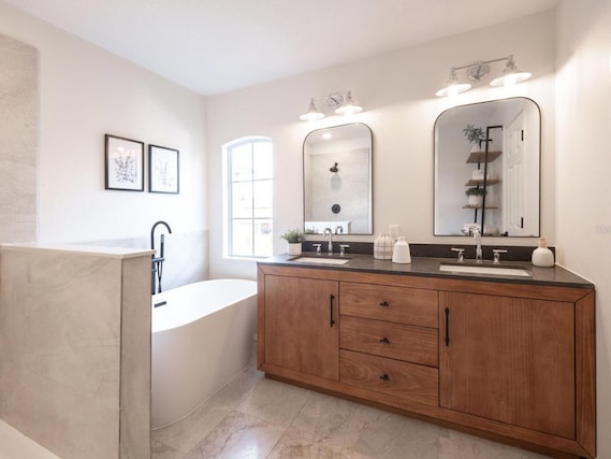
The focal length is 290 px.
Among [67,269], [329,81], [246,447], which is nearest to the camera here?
[67,269]

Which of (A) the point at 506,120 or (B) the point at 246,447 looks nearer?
(B) the point at 246,447

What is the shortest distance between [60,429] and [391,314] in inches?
71.2

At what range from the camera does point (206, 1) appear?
1.79m

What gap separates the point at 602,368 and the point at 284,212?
2358 mm

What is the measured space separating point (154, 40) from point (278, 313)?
230 cm

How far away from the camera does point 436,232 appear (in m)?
2.28

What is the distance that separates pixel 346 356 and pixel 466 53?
2.38 metres

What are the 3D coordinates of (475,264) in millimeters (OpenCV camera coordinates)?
(1185, 247, 2028)

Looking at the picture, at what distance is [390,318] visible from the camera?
179 cm

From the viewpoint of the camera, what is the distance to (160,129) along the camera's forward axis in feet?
8.95

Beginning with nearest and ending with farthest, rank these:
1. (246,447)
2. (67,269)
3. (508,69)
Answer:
(67,269) < (246,447) < (508,69)

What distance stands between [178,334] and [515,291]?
1.93 m

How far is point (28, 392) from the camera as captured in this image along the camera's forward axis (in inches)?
57.7

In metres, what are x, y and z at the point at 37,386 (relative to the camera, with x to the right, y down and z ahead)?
(-1.38, 0.80, 1.43)

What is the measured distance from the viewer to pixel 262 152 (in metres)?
3.14

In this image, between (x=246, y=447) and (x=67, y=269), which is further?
(x=246, y=447)

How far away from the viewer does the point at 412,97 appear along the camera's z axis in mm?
2335

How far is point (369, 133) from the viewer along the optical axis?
2.49 metres

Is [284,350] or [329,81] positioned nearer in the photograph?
[284,350]

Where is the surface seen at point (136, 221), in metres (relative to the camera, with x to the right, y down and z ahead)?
(-1.54, -0.07, 2.56)

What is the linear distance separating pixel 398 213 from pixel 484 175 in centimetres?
66

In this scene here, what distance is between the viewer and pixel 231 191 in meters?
3.31
